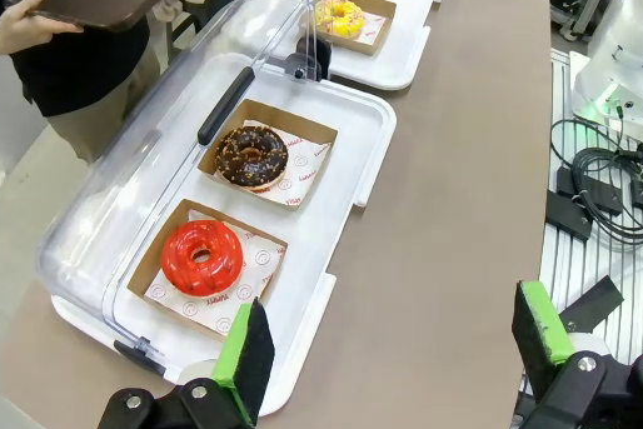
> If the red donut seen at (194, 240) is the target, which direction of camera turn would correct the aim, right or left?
left
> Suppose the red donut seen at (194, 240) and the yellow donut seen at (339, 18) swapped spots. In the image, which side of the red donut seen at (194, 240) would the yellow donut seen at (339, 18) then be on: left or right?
left
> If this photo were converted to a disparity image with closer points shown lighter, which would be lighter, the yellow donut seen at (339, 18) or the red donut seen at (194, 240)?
the red donut
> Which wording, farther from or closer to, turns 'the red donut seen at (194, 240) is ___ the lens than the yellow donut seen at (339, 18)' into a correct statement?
closer to
